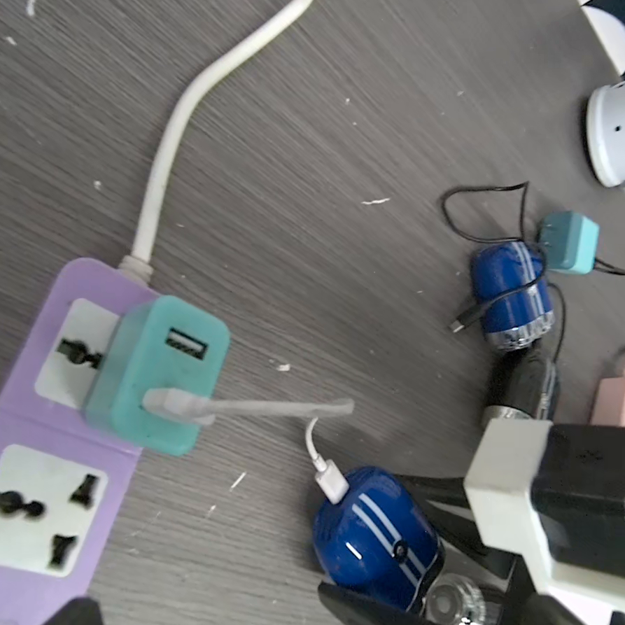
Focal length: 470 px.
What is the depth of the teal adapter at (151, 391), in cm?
12.3
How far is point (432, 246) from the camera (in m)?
0.318
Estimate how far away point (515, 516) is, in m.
0.136
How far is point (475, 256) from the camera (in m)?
0.336
